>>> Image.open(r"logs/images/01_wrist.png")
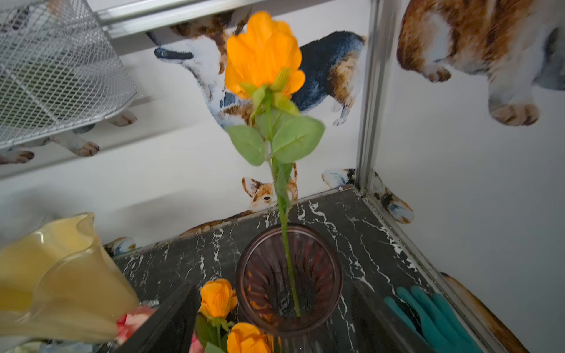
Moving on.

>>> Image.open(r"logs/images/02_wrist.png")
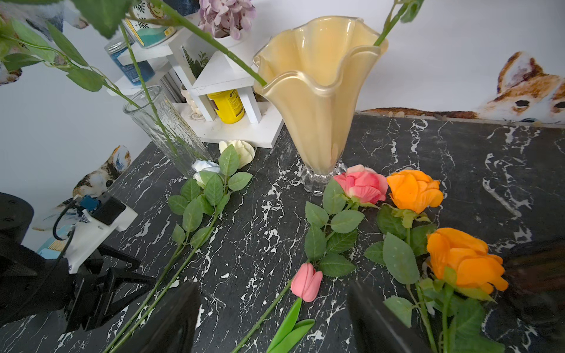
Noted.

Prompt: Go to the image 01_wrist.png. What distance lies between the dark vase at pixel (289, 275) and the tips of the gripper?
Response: Something like 144 millimetres.

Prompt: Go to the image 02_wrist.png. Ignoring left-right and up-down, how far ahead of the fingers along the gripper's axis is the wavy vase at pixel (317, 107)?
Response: The wavy vase at pixel (317, 107): 157 millimetres.

